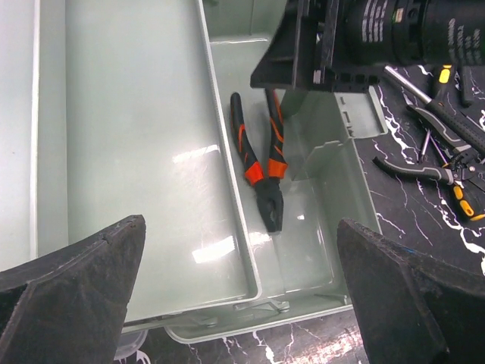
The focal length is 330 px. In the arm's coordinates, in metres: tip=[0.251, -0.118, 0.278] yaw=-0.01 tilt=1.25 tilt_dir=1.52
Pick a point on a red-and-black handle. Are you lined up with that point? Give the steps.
Red-and-black handle: pixel (254, 174)
Spot straight below the gripper: (225, 264)
Gap right in the picture ≈ 0.039 m
Gap up in the picture ≈ 0.127 m
Picture right, in the arm's axes = (cos(yaw), sin(yaw)) = (cos(-0.01), sin(-0.01)) = (1.000, -0.010)
Picture up, in the arm's axes = (-sin(yaw), cos(yaw)) = (0.010, 1.000)
Move = gap right × picture right + gap up × picture up = 0.039 × (1.000, -0.010) + 0.127 × (0.010, 1.000) = (0.040, 0.127) m
New position = tip + move = (0.251, -0.118) + (0.040, 0.127) = (0.291, 0.009) m
Length of the move = √(0.040² + 0.127²) = 0.133 m
Lined up (within 0.02 m)? 0.133 ≥ 0.02, so no
